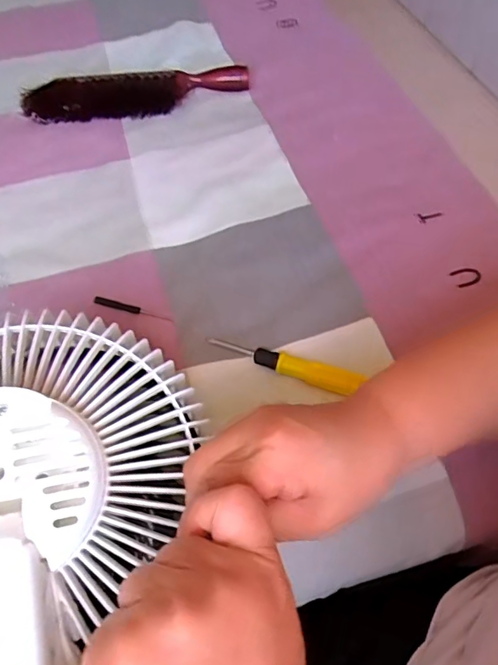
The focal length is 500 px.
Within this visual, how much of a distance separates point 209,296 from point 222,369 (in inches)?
3.00

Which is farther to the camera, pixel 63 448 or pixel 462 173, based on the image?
pixel 462 173

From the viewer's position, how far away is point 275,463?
23.2 centimetres

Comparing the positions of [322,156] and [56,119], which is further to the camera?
[56,119]

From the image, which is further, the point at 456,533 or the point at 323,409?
the point at 456,533

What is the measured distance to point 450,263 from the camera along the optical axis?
1.504 feet

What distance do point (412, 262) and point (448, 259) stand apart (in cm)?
3.2

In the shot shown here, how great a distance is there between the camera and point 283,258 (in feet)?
1.540

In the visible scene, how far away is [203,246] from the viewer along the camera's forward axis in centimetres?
48.7

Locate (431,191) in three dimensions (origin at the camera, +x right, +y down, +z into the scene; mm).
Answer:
(188, -145, 515)

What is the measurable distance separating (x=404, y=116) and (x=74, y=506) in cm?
56.5

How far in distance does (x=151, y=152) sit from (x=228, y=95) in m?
0.140

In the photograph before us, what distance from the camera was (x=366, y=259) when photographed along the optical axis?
47.0cm

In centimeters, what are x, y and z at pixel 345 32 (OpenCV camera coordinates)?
(14.5, -45.1, 75.4)

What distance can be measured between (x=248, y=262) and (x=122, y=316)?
0.125 meters

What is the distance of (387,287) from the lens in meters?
0.447

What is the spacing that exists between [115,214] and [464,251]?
34.7cm

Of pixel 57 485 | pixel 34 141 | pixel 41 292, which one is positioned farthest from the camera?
pixel 34 141

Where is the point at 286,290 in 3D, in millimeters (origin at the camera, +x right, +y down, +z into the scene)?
(34, -37, 445)

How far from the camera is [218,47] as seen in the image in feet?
2.366

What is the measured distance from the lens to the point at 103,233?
514 mm

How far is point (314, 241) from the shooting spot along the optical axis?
0.482 m

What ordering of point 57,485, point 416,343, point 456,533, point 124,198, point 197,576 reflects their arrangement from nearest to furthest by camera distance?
point 197,576
point 57,485
point 456,533
point 416,343
point 124,198
